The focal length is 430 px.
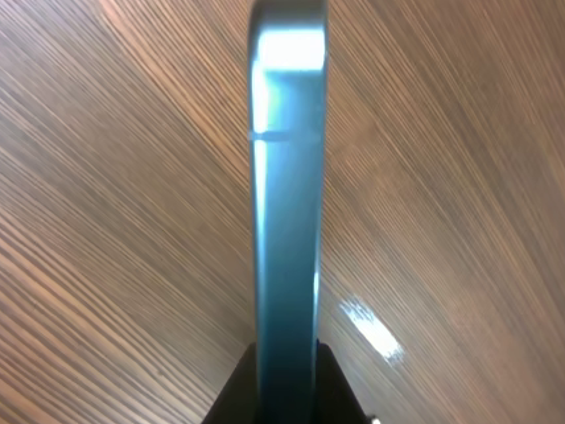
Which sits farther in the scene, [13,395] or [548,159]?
[548,159]

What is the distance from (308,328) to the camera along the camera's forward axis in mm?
63

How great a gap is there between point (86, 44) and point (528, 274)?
15.65 inches

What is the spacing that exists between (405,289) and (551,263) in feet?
0.49

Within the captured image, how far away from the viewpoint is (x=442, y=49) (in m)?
0.30

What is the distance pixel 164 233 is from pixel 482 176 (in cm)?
25.2

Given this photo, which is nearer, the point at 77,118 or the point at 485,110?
the point at 77,118

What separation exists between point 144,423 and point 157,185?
0.19 metres

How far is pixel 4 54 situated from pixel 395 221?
0.28m

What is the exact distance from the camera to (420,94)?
31.0 centimetres

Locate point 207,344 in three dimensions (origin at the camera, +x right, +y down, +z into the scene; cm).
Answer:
(-5.6, 10.0, 32.5)

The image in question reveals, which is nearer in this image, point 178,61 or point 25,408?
point 178,61

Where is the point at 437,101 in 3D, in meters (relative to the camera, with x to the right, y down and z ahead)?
(0.115, -0.082, 0.315)

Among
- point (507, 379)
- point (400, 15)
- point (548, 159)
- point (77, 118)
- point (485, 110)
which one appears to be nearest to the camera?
point (77, 118)

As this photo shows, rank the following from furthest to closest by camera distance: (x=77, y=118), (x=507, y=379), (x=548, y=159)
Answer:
(x=507, y=379) > (x=548, y=159) > (x=77, y=118)

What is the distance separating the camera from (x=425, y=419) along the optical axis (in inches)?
15.99

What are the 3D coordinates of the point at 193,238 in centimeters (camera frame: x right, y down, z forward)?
(-6.2, 1.8, 29.8)

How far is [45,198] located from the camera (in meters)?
0.27

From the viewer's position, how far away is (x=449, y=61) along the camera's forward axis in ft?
1.01

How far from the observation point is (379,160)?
1.040 feet

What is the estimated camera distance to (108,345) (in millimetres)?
305

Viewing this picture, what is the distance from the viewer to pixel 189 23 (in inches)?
10.23

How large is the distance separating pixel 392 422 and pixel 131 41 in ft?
1.25
